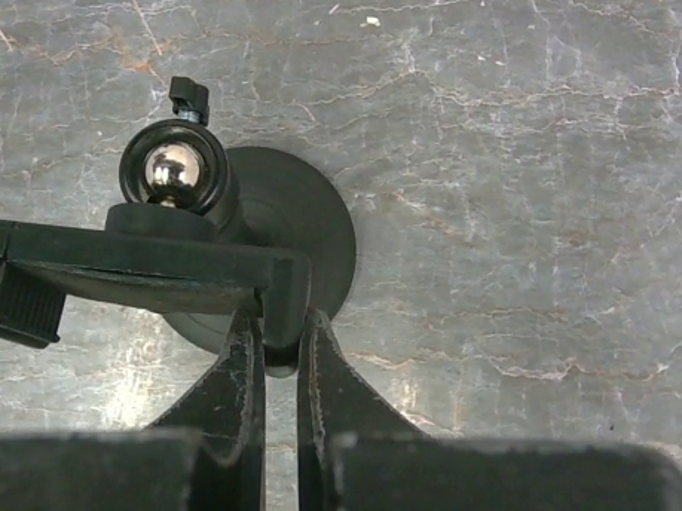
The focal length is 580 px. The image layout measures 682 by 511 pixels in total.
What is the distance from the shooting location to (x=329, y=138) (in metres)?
0.321

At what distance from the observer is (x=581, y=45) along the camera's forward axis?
333 millimetres

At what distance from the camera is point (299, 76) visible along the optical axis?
325 millimetres

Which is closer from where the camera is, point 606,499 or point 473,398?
point 606,499

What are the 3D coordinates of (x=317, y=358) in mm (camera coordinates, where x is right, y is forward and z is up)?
(-5, 109, -19)

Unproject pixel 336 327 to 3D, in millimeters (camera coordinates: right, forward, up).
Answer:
(-3, 309, -38)

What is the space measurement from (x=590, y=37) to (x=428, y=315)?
0.596 feet

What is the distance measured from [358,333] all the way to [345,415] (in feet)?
0.741

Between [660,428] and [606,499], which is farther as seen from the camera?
[660,428]

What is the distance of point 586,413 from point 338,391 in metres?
0.255

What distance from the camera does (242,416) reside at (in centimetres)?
8.3

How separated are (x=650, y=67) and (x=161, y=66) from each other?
27.4cm

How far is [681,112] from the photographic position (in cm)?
33.0

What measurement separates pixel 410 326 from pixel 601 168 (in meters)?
0.135

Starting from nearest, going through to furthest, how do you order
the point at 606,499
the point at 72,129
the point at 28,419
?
the point at 606,499 → the point at 28,419 → the point at 72,129

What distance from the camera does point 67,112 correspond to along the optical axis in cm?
31.8

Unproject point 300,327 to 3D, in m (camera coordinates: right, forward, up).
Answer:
(-0.009, 0.122, -0.015)

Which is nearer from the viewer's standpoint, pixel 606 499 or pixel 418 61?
pixel 606 499

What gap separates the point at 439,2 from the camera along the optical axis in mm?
333

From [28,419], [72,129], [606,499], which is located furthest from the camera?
[72,129]

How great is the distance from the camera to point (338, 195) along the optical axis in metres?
0.312

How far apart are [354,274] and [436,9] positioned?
15.9 cm

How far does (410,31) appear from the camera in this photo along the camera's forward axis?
0.331 m
